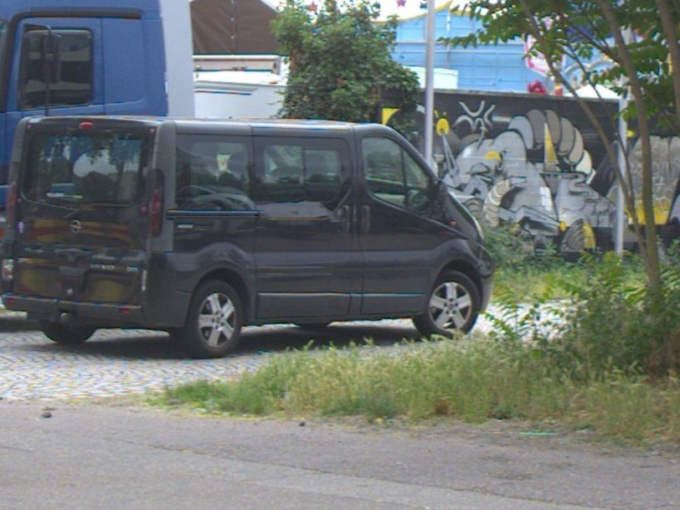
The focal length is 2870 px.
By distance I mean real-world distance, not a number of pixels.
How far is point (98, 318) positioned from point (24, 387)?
3.18 meters

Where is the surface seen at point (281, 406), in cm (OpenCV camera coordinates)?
(-36, 93, 1780)

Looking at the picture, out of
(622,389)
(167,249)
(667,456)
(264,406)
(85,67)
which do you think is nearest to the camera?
(667,456)

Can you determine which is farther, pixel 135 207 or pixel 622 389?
pixel 135 207

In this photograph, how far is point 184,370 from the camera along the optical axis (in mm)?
21814

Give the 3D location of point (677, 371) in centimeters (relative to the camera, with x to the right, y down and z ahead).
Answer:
(207, 71, 1777)

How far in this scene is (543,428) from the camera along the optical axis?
650 inches

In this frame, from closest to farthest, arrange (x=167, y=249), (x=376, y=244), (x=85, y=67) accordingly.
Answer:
1. (x=167, y=249)
2. (x=376, y=244)
3. (x=85, y=67)

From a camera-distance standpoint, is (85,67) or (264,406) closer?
(264,406)

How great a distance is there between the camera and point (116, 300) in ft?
75.4

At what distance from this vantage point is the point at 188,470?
15.0m

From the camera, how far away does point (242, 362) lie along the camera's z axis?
74.6ft

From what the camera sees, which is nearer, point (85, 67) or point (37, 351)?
point (37, 351)

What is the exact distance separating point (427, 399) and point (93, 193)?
264 inches

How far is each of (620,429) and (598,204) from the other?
20.0m

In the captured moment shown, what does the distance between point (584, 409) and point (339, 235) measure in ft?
24.7

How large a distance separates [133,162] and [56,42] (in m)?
1.58

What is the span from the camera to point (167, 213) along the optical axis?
2273cm

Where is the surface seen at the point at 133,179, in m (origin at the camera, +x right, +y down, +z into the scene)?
(-1.68, -0.61, 23.21)

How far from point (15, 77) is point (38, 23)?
8.05ft

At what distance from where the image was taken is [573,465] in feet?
49.5

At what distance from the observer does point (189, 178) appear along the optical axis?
2266cm

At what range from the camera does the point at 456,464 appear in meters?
15.1
